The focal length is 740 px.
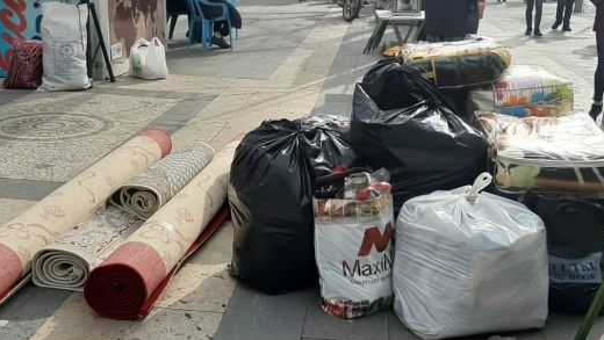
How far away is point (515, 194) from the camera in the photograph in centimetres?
342

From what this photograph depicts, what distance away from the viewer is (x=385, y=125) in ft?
11.3

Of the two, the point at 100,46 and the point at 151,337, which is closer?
the point at 151,337

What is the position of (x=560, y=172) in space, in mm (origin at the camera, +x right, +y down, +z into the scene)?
(1118, 10, 3156)

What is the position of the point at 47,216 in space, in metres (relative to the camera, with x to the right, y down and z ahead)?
(-1.30, 0.24, 3.79)

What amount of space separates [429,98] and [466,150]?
0.46 metres

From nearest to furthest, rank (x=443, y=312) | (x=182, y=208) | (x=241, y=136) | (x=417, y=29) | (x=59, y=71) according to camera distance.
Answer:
(x=443, y=312)
(x=182, y=208)
(x=241, y=136)
(x=59, y=71)
(x=417, y=29)

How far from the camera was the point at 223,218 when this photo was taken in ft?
14.3

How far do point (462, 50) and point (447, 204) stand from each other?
4.61 feet

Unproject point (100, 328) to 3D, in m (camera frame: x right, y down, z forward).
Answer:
(-0.86, 0.68, 3.18)

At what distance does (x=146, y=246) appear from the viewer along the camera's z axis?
11.2ft

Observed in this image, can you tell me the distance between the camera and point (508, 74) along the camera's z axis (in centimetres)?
420

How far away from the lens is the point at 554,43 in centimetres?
1304

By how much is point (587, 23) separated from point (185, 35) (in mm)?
10034

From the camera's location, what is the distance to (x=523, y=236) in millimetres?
2914

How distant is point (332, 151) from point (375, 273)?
0.64m

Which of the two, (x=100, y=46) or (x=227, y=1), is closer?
(x=100, y=46)

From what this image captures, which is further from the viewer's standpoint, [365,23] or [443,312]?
[365,23]

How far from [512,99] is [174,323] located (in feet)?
7.27

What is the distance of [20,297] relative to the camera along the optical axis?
3.46 metres

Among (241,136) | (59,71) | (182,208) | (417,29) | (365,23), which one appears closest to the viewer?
(182,208)

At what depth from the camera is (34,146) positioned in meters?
5.86

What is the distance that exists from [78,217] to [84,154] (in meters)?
1.80
